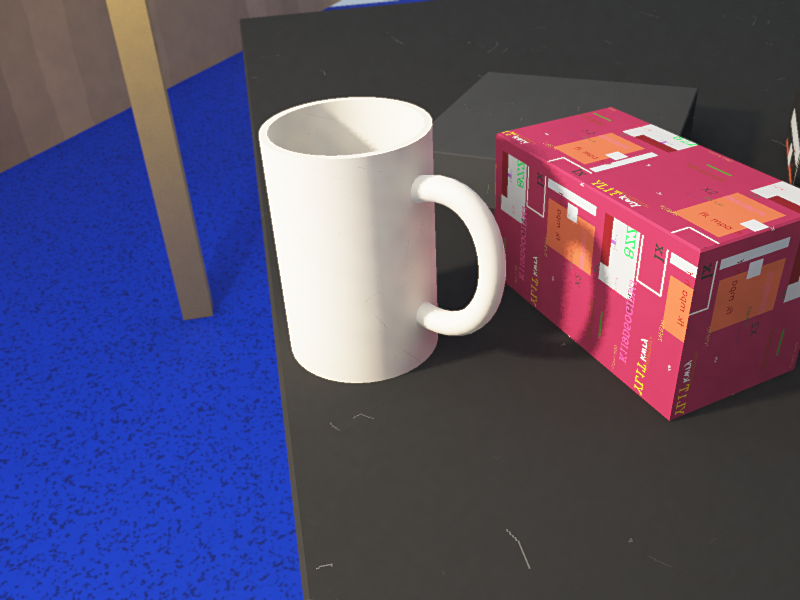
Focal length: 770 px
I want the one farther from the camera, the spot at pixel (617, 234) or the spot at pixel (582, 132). the spot at pixel (582, 132)
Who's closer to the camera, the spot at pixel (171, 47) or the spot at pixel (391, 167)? the spot at pixel (391, 167)
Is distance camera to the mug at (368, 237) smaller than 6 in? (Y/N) N
